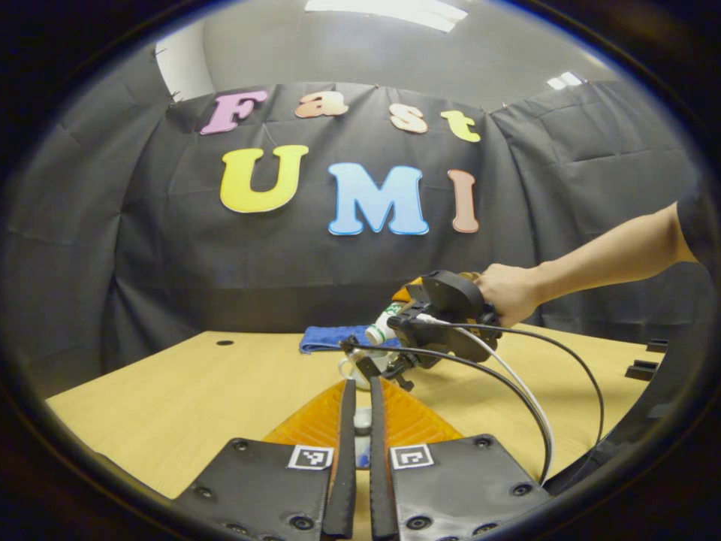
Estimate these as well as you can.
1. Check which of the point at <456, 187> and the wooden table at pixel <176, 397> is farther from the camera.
The point at <456, 187>.
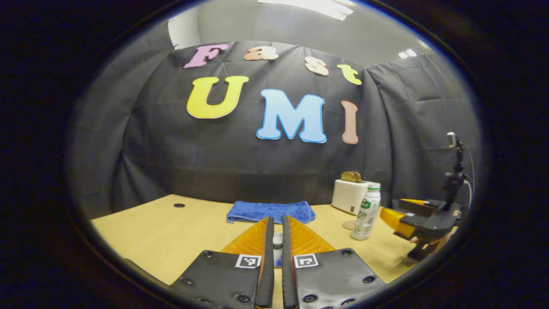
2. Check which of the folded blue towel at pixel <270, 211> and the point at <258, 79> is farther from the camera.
The point at <258, 79>.
